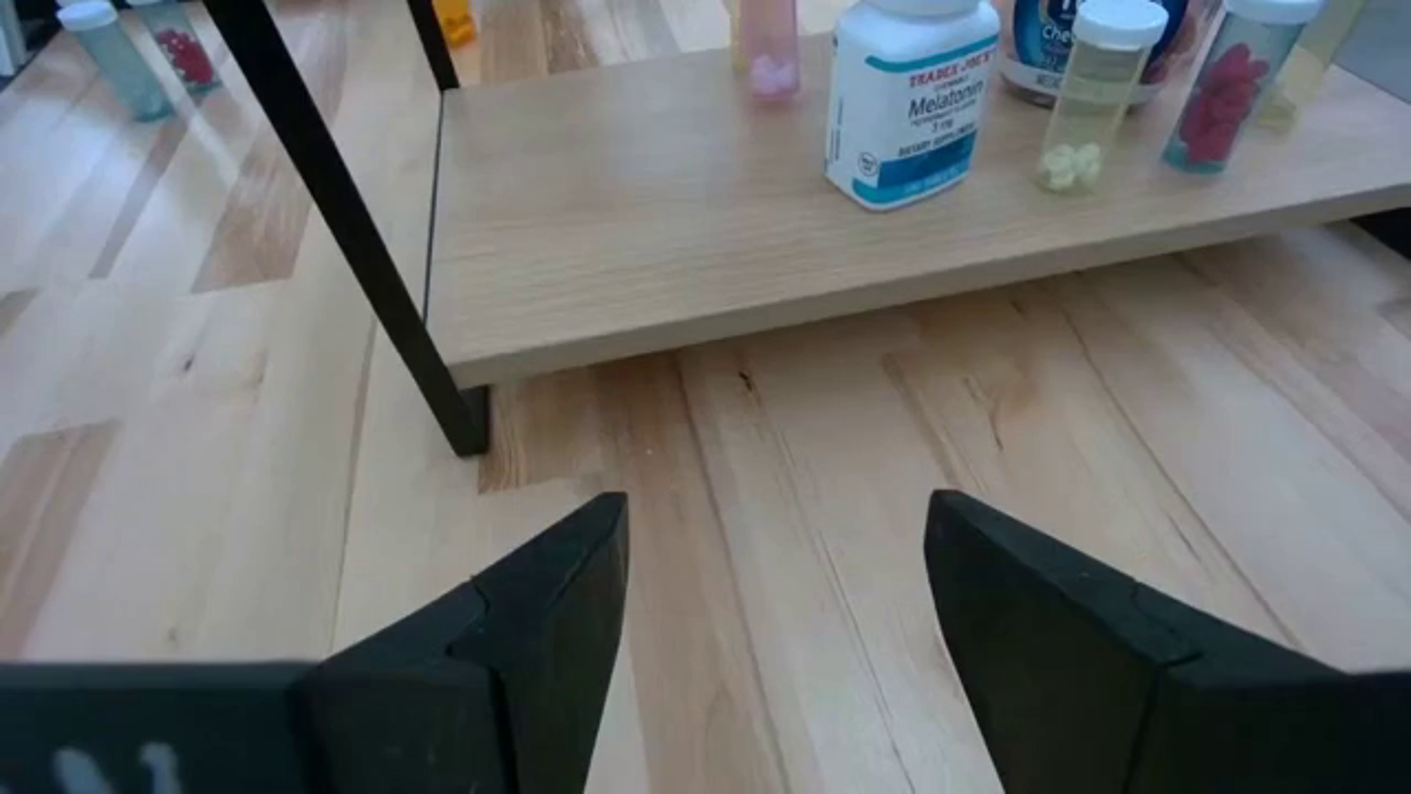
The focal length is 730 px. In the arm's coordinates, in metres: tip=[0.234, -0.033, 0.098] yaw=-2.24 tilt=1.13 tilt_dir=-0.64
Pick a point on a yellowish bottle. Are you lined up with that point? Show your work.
Yellowish bottle: pixel (1282, 117)
Where the gripper would land if lowered straight down: (793, 764)
Error right in the image ≈ 0.213 m
Error up in the image ≈ 0.222 m
Image right, in the arm's axes = (cos(yaw), sin(yaw)) = (cos(-2.24), sin(-2.24)) = (-0.620, -0.784)
Image up, in the arm's axes = (-sin(yaw), cos(yaw)) = (0.784, -0.620)
Move = error right × image right + error up × image up = 0.213 × (-0.620, -0.784) + 0.222 × (0.784, -0.620) = (0.042, -0.305) m
Target = tip + move = (0.234, -0.033) + (0.042, -0.305) = (0.276, -0.338) m
Length of the move = √(0.042² + (-0.305)²) = 0.308 m
Lined up (within 0.02 m)? 0.308 ≥ 0.02, so no
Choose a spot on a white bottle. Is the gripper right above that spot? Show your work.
White bottle: pixel (913, 45)
Where the gripper would land if lowered straight down: (793, 764)
Error right in the image ≈ 0.049 m
Error up in the image ≈ 0.172 m
Image right, in the arm's axes = (cos(yaw), sin(yaw)) = (cos(-2.24), sin(-2.24)) = (-0.620, -0.784)
Image up, in the arm's axes = (-sin(yaw), cos(yaw)) = (0.784, -0.620)
Move = error right × image right + error up × image up = 0.049 × (-0.620, -0.784) + 0.172 × (0.784, -0.620) = (0.104, -0.145) m
Target = tip + move = (0.234, -0.033) + (0.104, -0.145) = (0.338, -0.178) m
Length of the move = √(0.104² + (-0.145)²) = 0.178 m
Lined up (within 0.02 m)? 0.178 ≥ 0.02, so no
